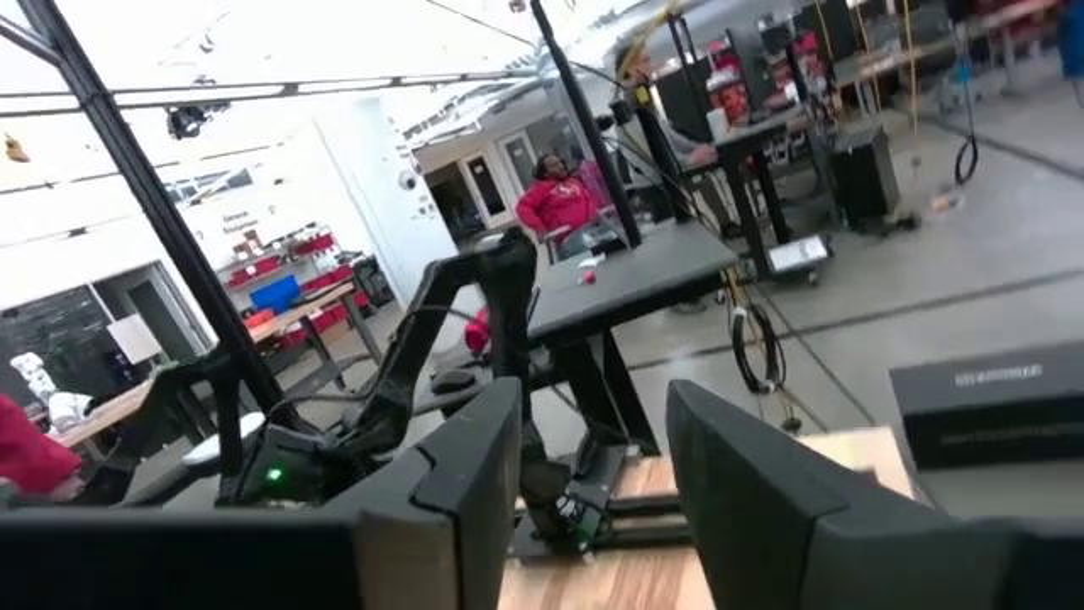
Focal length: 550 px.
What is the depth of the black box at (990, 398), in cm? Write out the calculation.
True span ≈ 31.4 cm
Opposite edges: (986, 356), (997, 462)
Span in the image = √((997 - 986)² + (462 - 356)²) = 107 px
Distance from the camera = focal length × true span / span in the image = 550 × 31.4 / 107 = 161.4 cm
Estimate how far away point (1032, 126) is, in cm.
398.3
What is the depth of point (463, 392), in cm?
122.5
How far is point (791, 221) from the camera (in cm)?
399.0
